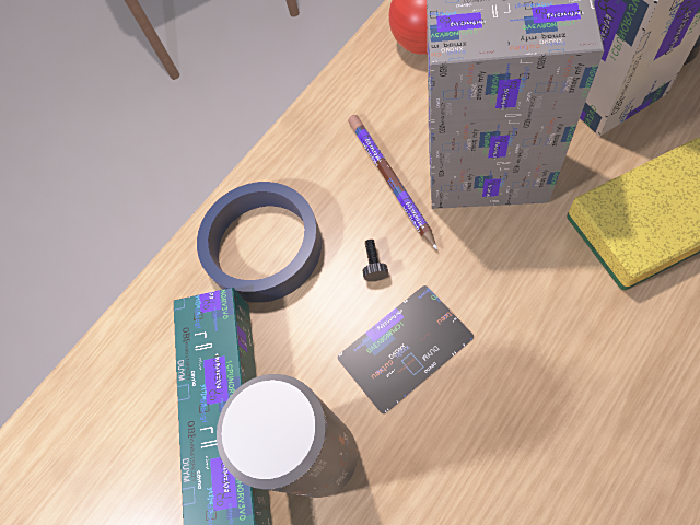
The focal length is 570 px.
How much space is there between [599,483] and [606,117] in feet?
0.87

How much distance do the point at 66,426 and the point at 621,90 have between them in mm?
473

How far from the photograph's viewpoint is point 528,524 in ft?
1.17

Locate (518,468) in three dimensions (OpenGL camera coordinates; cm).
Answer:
(10.9, -13.3, -37.0)

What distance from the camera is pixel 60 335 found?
1.31 meters

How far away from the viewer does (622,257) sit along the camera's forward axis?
0.39m

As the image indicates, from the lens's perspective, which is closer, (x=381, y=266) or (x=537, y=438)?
(x=537, y=438)

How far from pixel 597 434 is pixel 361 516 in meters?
0.16

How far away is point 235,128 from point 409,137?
1085mm

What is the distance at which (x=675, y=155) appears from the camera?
1.360 feet

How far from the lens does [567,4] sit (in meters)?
0.31

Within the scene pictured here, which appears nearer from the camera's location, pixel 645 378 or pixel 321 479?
pixel 321 479

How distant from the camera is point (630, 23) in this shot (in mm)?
367

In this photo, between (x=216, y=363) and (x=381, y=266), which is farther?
(x=381, y=266)

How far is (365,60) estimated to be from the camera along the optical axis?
1.724ft

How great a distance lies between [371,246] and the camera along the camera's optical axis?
43.4 cm

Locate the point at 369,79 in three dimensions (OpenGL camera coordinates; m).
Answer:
(0.017, 0.165, -0.516)

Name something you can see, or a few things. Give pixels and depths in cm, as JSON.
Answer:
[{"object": "bolt", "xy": [374, 266], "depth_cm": 42.0}, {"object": "box", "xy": [505, 95], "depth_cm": 33.1}, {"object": "can", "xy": [284, 439], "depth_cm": 26.5}]
